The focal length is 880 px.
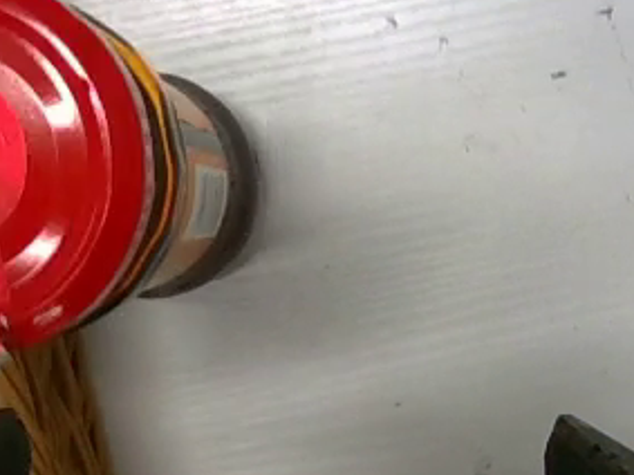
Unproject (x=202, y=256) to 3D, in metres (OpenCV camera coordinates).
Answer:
(-0.030, 0.005, 0.234)

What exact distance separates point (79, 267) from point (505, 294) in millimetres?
159

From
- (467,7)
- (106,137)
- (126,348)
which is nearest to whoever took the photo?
(106,137)

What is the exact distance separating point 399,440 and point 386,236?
66 millimetres

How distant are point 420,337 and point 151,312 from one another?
3.45 inches

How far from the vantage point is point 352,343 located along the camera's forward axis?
0.919 ft

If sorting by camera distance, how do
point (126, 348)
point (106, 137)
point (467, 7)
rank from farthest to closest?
point (126, 348) → point (467, 7) → point (106, 137)

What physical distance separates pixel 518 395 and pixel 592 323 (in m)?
0.032

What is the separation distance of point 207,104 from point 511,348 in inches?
4.69

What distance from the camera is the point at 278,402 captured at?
284mm

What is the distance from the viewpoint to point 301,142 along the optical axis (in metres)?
0.277

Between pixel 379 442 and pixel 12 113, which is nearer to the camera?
pixel 12 113

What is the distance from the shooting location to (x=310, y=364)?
28.2cm

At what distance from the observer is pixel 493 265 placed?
273 millimetres

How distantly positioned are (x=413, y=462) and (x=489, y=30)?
0.448ft

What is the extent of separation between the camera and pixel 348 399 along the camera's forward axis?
0.924ft

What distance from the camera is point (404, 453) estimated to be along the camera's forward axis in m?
0.281

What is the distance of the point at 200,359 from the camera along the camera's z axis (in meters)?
0.286

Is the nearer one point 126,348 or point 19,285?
point 19,285

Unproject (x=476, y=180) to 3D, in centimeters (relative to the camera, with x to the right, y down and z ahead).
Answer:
(4.9, -1.7, 27.2)

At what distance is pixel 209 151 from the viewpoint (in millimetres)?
224

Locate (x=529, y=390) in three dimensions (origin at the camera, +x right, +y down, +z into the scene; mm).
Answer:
(68, 49, 275)
